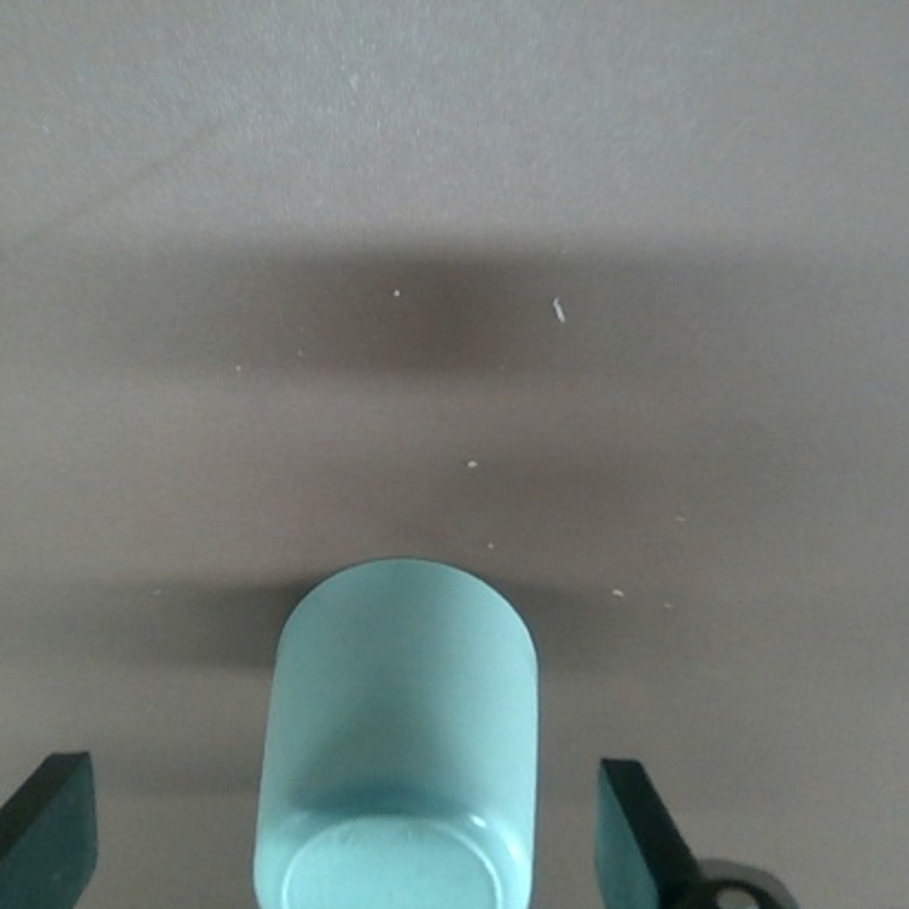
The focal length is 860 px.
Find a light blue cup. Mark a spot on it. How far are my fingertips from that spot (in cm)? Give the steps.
Where the fingertips would meet: pixel (355, 779), depth ≈ 16.4 cm
Light blue cup: pixel (393, 852), depth ≈ 15.8 cm
Forward = object depth - fingertip depth = 15.8 - 16.4 = -0.6 cm
Right of the fingertips ≈ 0.8 cm
Down from the fingertips ≈ 1.1 cm
Straight-line distance = √(forward² + right² + down²) = √((-0.6)² + 0.8² + 1.1²) = 1.5 cm
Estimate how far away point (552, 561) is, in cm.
23.2
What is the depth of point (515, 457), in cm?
22.3
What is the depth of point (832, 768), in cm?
25.1
